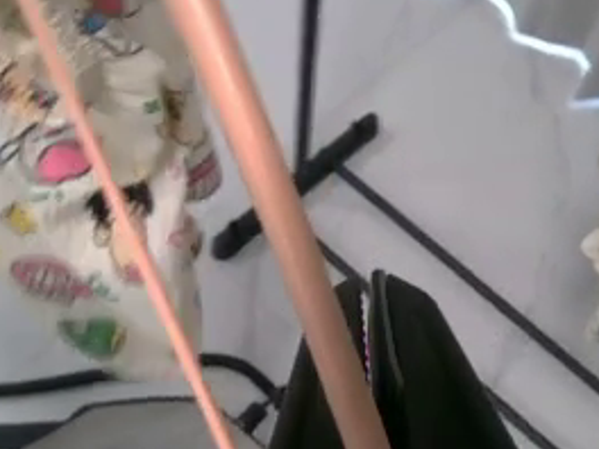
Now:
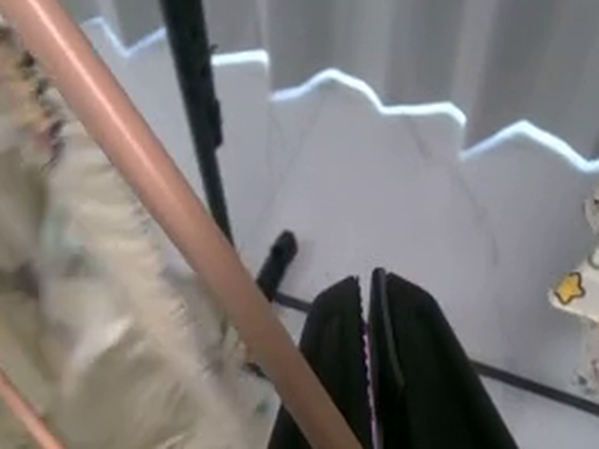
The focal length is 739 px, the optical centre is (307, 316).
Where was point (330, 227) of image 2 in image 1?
[415, 127]
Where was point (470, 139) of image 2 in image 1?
[584, 92]
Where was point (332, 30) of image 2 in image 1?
out of view
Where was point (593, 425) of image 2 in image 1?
[580, 391]
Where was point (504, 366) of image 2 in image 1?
[523, 310]
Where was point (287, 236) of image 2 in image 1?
[371, 118]
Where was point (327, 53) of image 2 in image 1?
out of view
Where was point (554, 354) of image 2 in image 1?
[574, 317]
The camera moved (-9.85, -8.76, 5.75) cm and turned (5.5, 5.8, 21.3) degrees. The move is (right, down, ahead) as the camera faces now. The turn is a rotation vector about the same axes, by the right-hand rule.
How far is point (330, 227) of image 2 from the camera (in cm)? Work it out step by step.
Match in image 1: (415, 127)
Lens distortion: small
With the camera's turn undone = (415, 127) rotated by (-5.5, -5.8, -21.3) degrees = (279, 188)
Parallax in x = 279 - 330 = -51 px
Pixels from centre = 279 - 307 = -28 px
Depth = (focal length × move right - pixels from centre × move ahead) / parallax = (739 × (-9.85) - (-28) × 5.75) / (-51) = (-7279.15 - (-161)) / (-51) = -7118.15 / (-51) = 139.6 cm
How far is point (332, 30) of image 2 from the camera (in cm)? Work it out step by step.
Match in image 1: out of view, so can't triangulate
Estimated depth ≈ 147.5 cm
